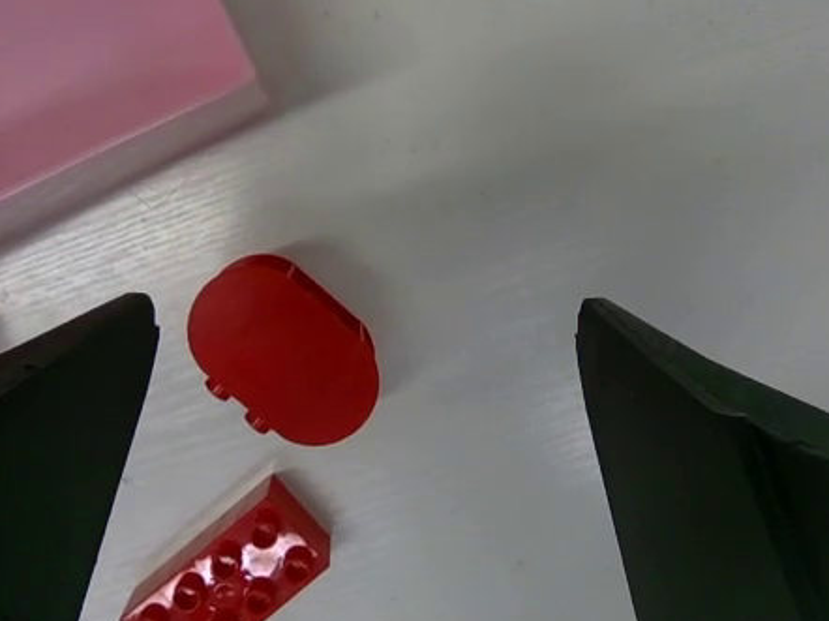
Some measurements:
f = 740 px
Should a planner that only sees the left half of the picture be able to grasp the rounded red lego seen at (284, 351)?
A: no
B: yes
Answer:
B: yes
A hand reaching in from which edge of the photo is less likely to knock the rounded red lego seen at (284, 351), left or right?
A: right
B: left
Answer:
A: right
